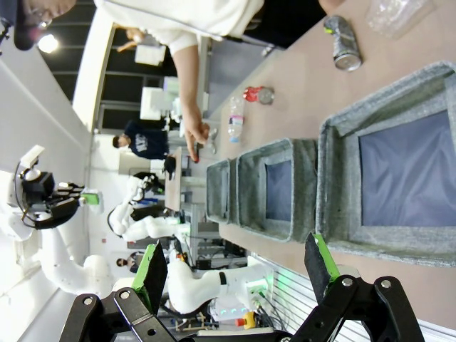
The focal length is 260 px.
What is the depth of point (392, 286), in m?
0.09
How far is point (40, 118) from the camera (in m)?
2.69
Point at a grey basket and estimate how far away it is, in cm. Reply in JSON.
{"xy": [298, 151], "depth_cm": 51.5}
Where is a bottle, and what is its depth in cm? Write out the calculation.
Location: (236, 102)
Endpoints: (234, 142), (237, 96)
Apparent span = sqrt((237 - 234)^2 + (142 - 96)^2) = 46 px
Physical span ≈ 17.2 cm
Depth = focal length * physical span / apparent span = 260 * 17.2 / 46 = 97.2 cm
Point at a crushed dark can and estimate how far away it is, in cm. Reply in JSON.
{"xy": [345, 55], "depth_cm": 40.0}
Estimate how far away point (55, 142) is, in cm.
328.1
